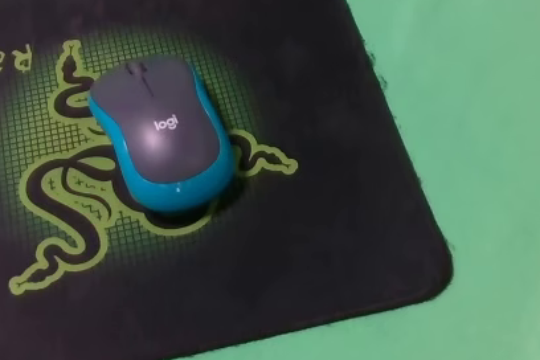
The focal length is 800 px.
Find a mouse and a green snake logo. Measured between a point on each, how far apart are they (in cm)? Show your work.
Mouse: at (152, 107), depth ~ 37.1 cm
Green snake logo: at (73, 187), depth ~ 39.1 cm
Gap across the image ~ 5.5 cm
Depth gap = 39.1 - 37.1 = 2.0 cm
Total distance = sqrt(gap across the image**2 + depth gap**2) = sqrt(5.5**2 + 2.0**2) = 5.9 cm
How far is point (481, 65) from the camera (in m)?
0.42
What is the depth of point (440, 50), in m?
0.42
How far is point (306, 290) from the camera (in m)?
0.36
